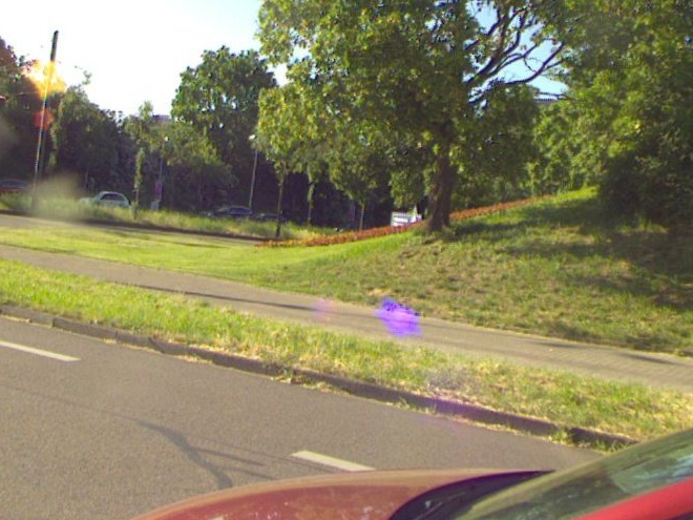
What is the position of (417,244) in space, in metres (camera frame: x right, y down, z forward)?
(1.57, -0.37, 24.89)

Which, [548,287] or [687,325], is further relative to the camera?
[548,287]

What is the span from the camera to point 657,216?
2289 centimetres

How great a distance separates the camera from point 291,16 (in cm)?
2150

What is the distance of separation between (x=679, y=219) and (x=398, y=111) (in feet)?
19.2

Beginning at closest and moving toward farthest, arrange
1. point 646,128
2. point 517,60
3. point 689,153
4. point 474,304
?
point 474,304 → point 689,153 → point 646,128 → point 517,60

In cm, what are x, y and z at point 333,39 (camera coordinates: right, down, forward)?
(-29, -410, 2016)

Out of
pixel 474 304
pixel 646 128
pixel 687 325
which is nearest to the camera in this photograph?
pixel 687 325

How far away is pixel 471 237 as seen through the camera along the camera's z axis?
24459mm

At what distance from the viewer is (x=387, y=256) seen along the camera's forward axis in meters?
24.5

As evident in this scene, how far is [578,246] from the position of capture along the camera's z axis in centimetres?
2195

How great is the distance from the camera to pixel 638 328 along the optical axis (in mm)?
17646

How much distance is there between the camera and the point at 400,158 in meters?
42.5

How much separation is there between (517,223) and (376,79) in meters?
4.77

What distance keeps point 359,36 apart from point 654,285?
6891mm

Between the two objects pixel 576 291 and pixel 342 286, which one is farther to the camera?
pixel 342 286

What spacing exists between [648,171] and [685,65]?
87.0 inches

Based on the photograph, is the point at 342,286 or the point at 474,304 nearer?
the point at 474,304

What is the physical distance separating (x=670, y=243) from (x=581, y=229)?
2179 millimetres

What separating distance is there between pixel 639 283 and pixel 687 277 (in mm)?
796

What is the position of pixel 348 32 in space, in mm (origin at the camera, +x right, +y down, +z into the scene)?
(-11, -4610, 21871)

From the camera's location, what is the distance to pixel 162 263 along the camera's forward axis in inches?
1078

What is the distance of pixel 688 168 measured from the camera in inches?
881
